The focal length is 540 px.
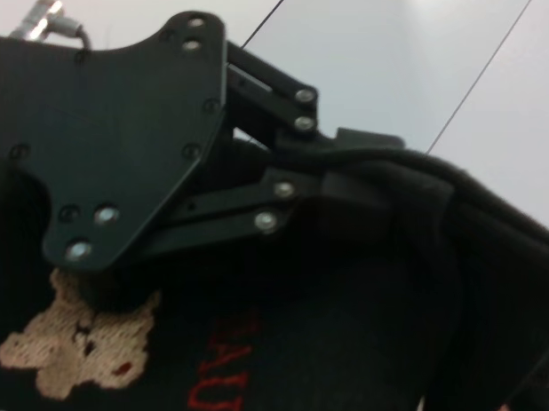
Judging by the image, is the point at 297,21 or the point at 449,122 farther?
the point at 297,21

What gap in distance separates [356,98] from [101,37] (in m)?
0.350

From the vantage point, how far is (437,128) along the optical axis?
60.7 cm

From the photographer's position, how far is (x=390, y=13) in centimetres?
73.7

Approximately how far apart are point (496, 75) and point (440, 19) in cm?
12.7

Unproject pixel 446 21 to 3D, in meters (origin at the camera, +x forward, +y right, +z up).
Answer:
(0.688, 0.219, 0.234)

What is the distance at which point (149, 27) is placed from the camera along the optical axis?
0.761 m

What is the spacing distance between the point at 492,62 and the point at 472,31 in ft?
0.201

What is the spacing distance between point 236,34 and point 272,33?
2.19 inches

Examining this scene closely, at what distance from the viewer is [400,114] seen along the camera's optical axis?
640 mm

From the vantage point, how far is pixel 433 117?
61.8cm

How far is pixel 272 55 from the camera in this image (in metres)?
0.788

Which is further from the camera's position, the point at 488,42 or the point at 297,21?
the point at 297,21

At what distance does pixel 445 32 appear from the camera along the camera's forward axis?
26.74 inches

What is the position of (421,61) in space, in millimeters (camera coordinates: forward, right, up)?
(670, 183, 179)

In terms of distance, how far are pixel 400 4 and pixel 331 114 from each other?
0.193m

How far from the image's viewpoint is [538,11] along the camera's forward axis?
2.082 feet

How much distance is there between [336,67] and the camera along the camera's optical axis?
2.381 feet

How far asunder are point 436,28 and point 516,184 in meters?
0.260

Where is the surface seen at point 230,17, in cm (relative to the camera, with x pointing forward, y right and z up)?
(81.9, -6.6, 28.5)
